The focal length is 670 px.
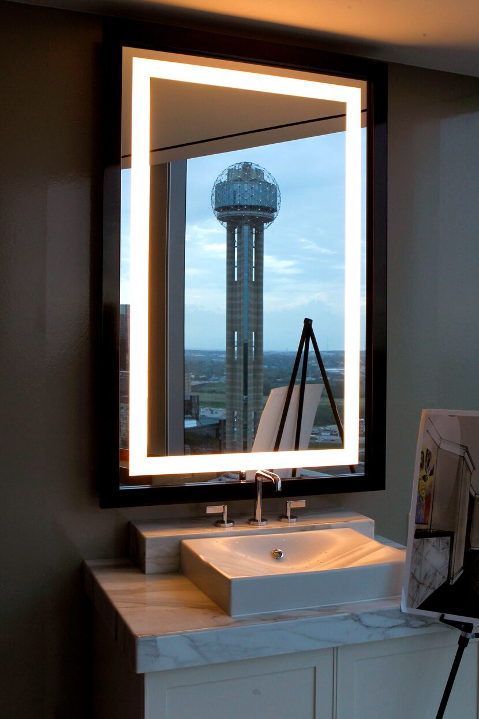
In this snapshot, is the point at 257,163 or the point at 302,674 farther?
the point at 257,163

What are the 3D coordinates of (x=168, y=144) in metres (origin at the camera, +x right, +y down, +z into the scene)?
(-0.22, -0.68, 2.10)

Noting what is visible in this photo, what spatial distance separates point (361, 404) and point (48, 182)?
4.12 ft

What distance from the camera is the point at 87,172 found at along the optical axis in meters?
2.07

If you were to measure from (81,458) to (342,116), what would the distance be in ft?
4.72

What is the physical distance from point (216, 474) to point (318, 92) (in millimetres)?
1328

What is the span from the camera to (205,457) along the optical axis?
2.14 metres

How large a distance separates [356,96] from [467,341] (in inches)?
39.3

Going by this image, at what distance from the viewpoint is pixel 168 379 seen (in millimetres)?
2105

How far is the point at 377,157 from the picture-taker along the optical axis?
232cm

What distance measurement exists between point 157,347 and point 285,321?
17.6 inches

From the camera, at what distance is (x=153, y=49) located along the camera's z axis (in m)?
2.07

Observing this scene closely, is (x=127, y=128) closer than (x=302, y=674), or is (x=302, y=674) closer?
(x=302, y=674)

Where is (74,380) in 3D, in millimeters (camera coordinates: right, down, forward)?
(-510, 64, 2059)

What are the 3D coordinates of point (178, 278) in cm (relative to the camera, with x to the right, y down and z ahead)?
(-19, -26, 212)

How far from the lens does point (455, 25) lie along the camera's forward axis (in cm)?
215

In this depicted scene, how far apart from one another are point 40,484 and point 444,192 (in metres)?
1.77

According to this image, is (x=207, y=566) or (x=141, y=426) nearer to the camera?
(x=207, y=566)

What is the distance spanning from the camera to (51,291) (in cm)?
203

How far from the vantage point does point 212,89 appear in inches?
84.7

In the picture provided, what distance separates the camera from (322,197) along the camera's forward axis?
7.46ft
